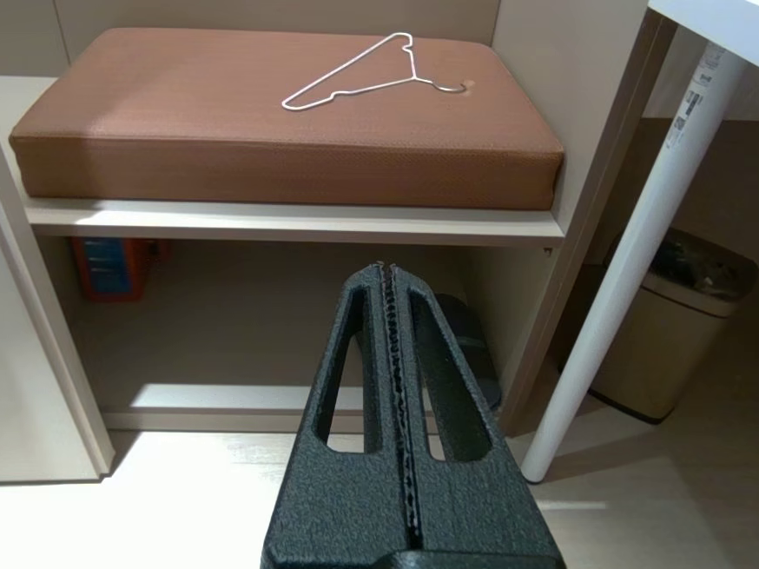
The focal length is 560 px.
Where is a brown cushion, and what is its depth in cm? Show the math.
Position in the image: (161, 131)
Edges: (28, 111), (545, 124)
Apparent size = sqrt((545 - 28)^2 + (124 - 111)^2) = 517 px
Physical size: about 68.3 cm
Depth = focal length * physical size / apparent size = 560 * 68.3 / 517 = 74.0 cm
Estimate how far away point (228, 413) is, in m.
0.97
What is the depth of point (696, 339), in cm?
89.6
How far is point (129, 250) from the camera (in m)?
1.07
